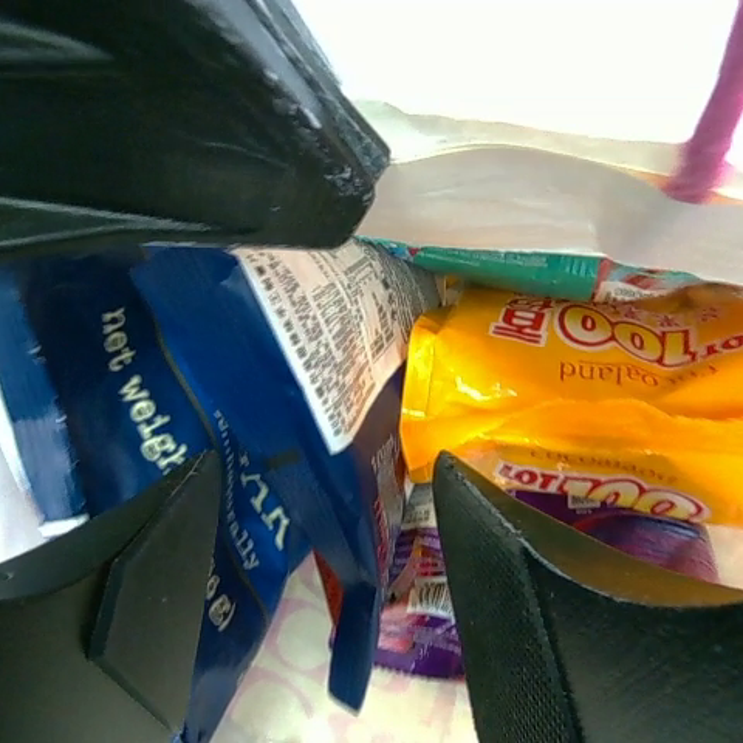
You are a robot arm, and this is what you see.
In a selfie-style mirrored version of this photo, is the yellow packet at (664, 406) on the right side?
no
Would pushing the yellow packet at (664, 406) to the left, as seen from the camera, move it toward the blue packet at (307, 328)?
yes
